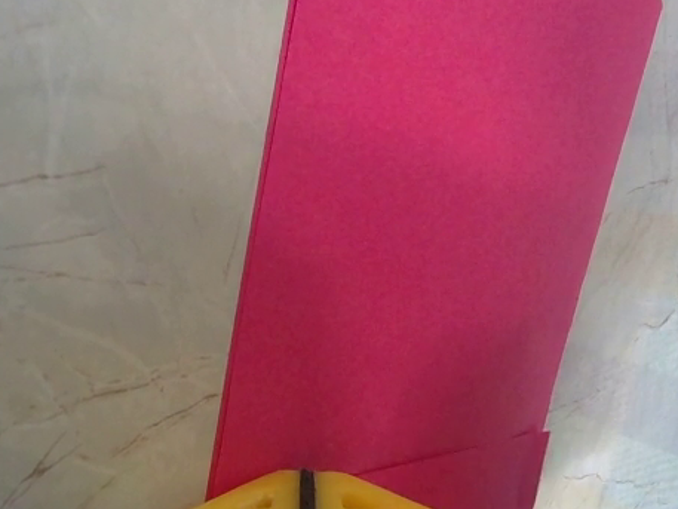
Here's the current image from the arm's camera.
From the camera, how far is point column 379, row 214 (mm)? 90 millimetres, roughly.
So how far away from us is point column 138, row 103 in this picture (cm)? It's 6.2 centimetres away.
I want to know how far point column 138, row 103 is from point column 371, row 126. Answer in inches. Somewhere around 1.4 inches.
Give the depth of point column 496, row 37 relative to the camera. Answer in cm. Looks like 10.1 centimetres.
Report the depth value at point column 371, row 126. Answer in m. 0.086 metres or so.
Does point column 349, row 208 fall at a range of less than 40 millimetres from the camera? No.
